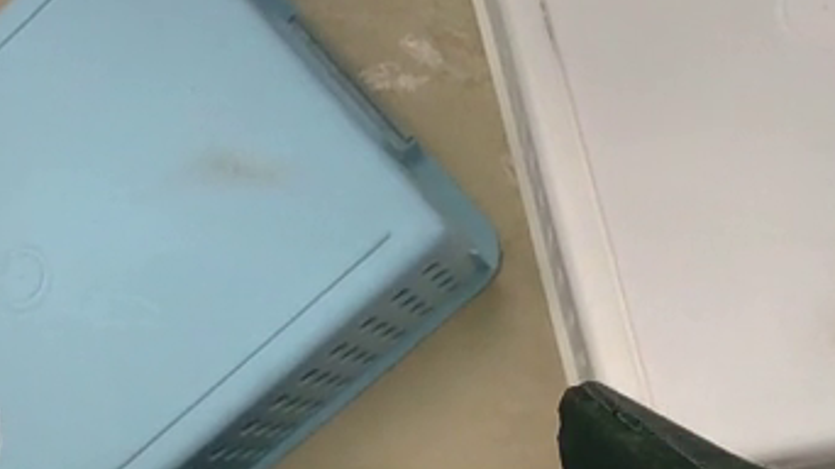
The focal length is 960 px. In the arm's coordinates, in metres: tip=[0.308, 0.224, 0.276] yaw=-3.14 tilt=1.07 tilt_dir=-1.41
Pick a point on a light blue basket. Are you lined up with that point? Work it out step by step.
Light blue basket: at (145, 221)
Spot straight below the gripper: (461, 433)
Offset right in the picture ≈ -0.103 m
Offset up in the picture ≈ 0.076 m
Picture right, in the arm's axes = (cos(yaw), sin(yaw)) = (cos(-3.14), sin(-3.14)) = (-1.000, -0.002)
Picture up, in the arm's axes = (-sin(yaw), cos(yaw)) = (0.002, -1.000)
Move = offset right × picture right + offset up × picture up = -0.103 × (-1.000, -0.002) + 0.076 × (0.002, -1.000) = (0.103, -0.076) m
Goal = tip + move = (0.308, 0.224) + (0.103, -0.076) = (0.411, 0.148) m
Distance to move = √(0.103² + (-0.076)²) = 0.128 m
Lined up (within 0.02 m)? 0.128 ≥ 0.02, so no
